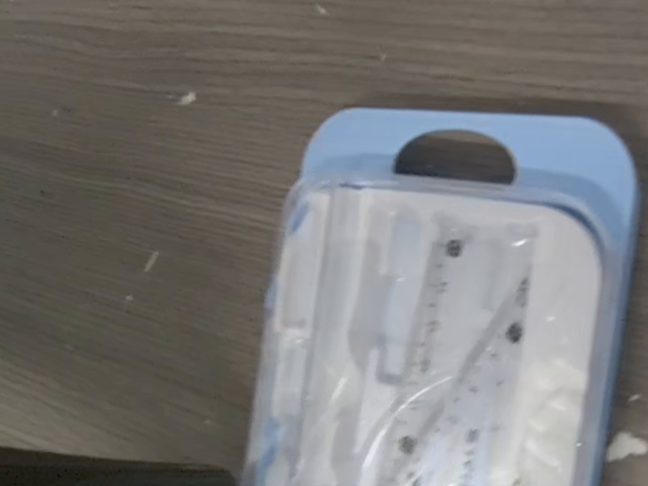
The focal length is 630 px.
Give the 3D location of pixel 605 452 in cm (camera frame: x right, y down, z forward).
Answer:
(7.3, 5.2, 15.2)

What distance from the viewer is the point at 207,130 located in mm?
257

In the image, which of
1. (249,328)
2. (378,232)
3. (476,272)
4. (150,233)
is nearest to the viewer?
(476,272)

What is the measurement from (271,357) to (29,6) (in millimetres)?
204

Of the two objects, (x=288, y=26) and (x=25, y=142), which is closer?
(x=288, y=26)

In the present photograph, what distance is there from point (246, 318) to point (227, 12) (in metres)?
0.102

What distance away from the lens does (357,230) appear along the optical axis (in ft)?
0.616

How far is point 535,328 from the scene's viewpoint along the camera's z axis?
0.493ft

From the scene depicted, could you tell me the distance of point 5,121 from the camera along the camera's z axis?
33.2 cm

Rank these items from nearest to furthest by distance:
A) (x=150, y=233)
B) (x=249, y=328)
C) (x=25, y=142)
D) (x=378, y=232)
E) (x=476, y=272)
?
(x=476, y=272) → (x=378, y=232) → (x=249, y=328) → (x=150, y=233) → (x=25, y=142)

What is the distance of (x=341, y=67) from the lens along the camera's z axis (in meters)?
0.223

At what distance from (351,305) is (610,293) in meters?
0.075

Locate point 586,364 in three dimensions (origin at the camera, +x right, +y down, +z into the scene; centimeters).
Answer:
(6.2, 2.7, 14.1)

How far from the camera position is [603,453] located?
0.499ft

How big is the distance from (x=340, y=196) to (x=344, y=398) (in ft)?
0.178

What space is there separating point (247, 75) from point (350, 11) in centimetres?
4.5

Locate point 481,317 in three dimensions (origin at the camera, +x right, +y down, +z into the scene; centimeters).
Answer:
(4.0, 1.8, 16.0)

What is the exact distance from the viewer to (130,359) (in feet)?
0.884

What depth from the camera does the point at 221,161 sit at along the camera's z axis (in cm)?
25.2

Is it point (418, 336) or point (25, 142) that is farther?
point (25, 142)

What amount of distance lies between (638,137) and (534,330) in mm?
57

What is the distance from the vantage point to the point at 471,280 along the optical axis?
163 millimetres
